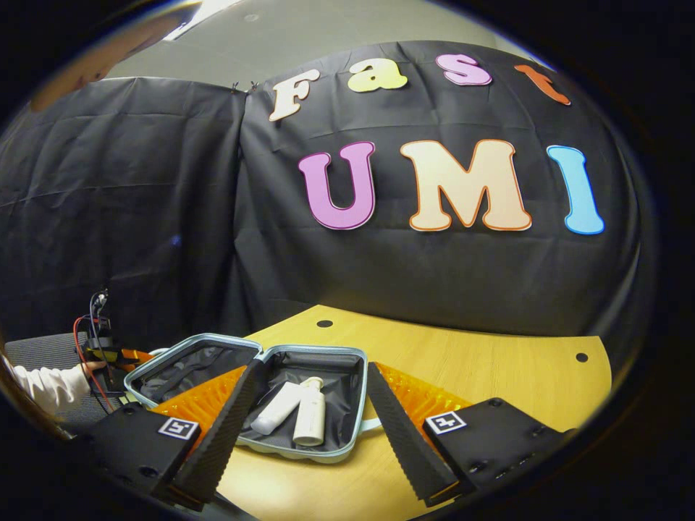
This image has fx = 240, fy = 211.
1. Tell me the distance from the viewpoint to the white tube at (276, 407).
28.0 cm.
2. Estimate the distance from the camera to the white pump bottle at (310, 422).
25.8 cm.
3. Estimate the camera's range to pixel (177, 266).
71.5 cm.
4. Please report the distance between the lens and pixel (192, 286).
77.3 cm.
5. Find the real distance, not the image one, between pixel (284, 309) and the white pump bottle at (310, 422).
74.4 cm.
